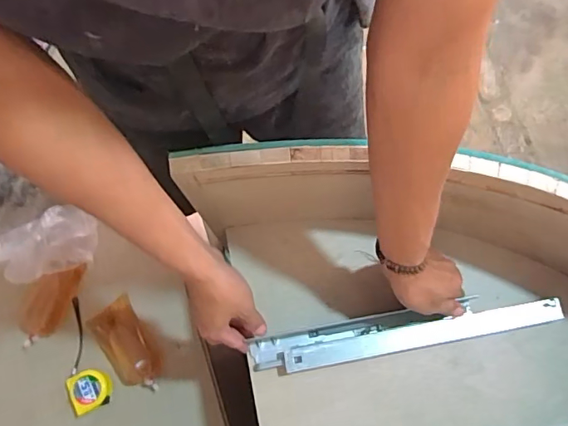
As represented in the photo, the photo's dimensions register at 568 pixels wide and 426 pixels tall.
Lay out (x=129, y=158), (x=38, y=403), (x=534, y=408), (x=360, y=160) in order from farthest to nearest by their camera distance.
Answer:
(x=38, y=403) → (x=534, y=408) → (x=360, y=160) → (x=129, y=158)

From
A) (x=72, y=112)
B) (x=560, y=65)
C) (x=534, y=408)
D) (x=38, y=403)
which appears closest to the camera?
(x=72, y=112)

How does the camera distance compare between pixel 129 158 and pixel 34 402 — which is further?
pixel 34 402

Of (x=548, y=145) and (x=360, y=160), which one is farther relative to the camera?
(x=548, y=145)

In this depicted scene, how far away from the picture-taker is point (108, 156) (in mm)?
423

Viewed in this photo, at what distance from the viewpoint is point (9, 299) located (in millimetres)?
943

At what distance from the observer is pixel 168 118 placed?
0.537 metres

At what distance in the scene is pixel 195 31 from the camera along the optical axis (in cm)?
38.9

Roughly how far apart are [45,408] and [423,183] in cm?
82.7

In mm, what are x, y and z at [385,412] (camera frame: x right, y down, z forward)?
(129, 253, 593)

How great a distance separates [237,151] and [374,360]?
1.069 ft

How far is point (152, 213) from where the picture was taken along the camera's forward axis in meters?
0.457

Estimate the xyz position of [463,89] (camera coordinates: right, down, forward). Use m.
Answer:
(0.121, -0.083, 0.326)

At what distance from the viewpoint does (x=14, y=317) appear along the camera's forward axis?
93.7cm

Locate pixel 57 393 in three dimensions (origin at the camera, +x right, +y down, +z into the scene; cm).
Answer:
(-40.6, 32.8, 90.9)

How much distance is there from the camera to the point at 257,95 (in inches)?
21.03

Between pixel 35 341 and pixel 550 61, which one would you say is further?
pixel 550 61

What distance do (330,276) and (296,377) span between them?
5.58 inches

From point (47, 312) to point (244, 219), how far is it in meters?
0.489

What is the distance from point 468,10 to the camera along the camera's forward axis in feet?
0.928

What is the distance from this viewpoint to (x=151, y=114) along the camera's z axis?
0.527m

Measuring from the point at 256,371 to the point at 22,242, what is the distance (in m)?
0.494

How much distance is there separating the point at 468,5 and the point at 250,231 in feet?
1.489
